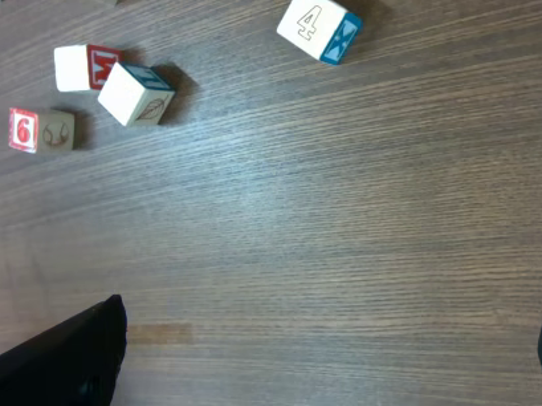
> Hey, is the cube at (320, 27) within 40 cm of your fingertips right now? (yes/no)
yes
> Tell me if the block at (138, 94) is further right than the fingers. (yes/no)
no
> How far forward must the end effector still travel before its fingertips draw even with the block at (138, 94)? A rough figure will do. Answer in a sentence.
It's 19 cm.
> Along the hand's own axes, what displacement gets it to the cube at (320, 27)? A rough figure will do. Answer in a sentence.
You'd move 1 cm left, 4 cm up and 17 cm forward.
